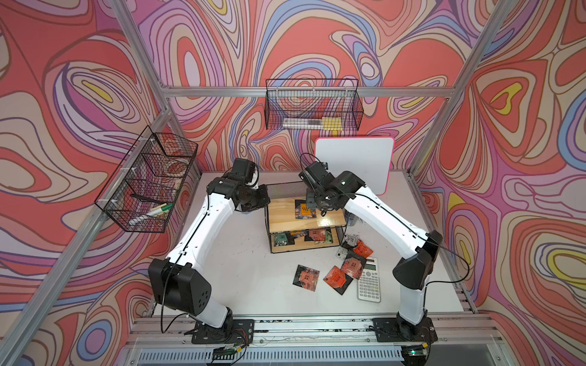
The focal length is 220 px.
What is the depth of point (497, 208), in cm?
73.6
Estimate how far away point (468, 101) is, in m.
0.857
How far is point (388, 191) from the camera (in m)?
1.067
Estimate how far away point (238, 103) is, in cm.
97.4
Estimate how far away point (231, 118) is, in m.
1.024
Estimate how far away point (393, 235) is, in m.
0.487
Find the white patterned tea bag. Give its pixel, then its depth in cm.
(351, 239), 93.9 cm
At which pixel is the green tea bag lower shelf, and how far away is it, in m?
(279, 239), 0.945 m
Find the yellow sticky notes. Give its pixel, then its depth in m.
(328, 121), 0.924 m
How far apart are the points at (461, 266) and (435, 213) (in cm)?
26.1
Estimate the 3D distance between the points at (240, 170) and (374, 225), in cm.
37.2
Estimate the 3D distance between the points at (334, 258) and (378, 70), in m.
0.769
